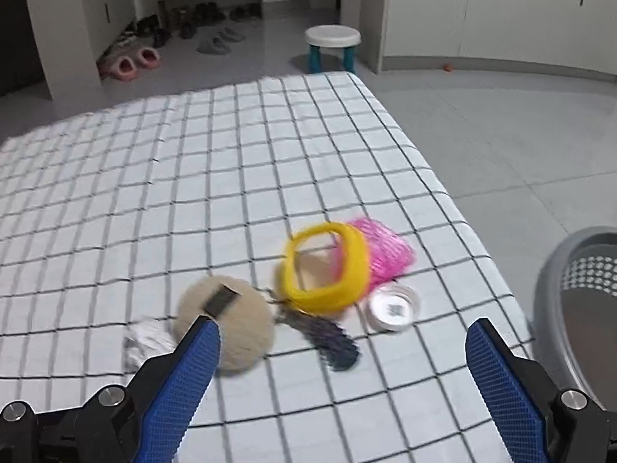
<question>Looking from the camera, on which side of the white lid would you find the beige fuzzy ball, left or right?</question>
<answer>left</answer>
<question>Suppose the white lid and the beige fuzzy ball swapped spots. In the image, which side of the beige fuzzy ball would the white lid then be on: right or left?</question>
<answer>left</answer>
